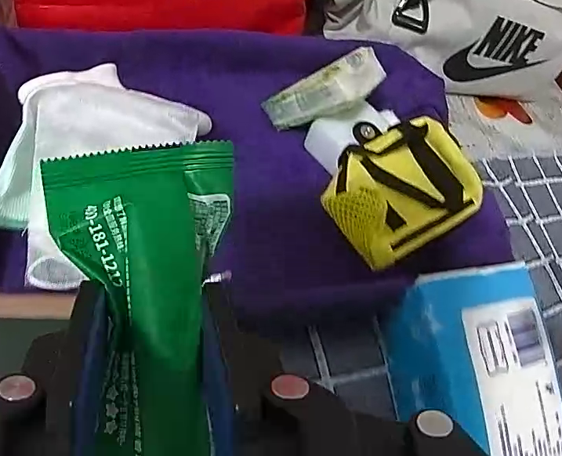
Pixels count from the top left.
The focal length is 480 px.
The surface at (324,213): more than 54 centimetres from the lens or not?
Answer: nope
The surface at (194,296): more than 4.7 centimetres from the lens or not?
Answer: yep
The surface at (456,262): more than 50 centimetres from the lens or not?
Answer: nope
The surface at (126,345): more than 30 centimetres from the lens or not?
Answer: nope
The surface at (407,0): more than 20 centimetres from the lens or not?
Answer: yep
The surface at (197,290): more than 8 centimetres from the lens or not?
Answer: yep
